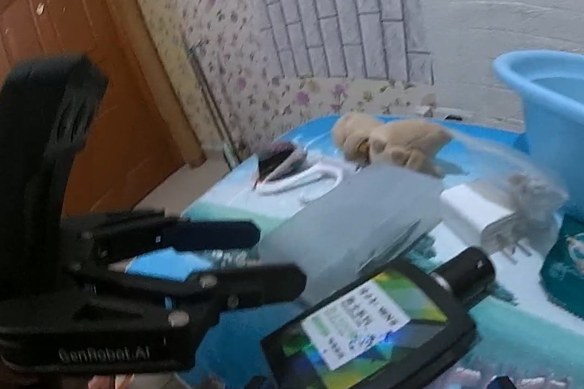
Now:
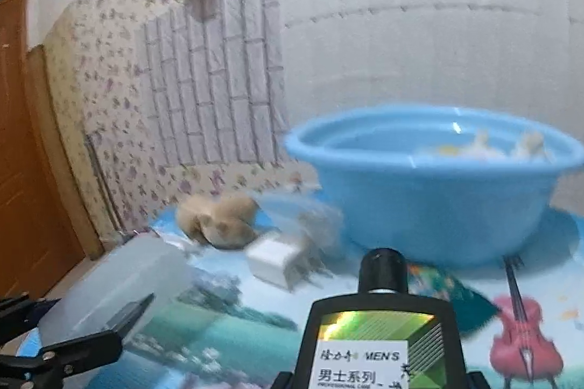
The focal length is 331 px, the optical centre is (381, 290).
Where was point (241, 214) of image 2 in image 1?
[422, 145]
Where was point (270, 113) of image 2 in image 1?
[404, 31]
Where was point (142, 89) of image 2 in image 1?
[252, 2]
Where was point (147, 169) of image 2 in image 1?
[259, 80]
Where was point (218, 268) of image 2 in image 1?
hidden
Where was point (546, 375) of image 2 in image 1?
out of view
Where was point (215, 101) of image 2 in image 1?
[340, 15]
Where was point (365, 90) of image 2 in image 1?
[513, 21]
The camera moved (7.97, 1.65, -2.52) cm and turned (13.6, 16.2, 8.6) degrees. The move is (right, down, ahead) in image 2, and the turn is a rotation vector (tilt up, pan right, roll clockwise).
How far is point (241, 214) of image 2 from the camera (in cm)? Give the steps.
Same point in image 1: (422, 145)
Lens distortion: too large to triangulate
Depth by eye ≈ 27.4 cm
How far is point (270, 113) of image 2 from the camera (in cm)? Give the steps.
Same point in image 1: (404, 31)
Lens distortion: too large to triangulate
Depth by eye ≈ 79.1 cm
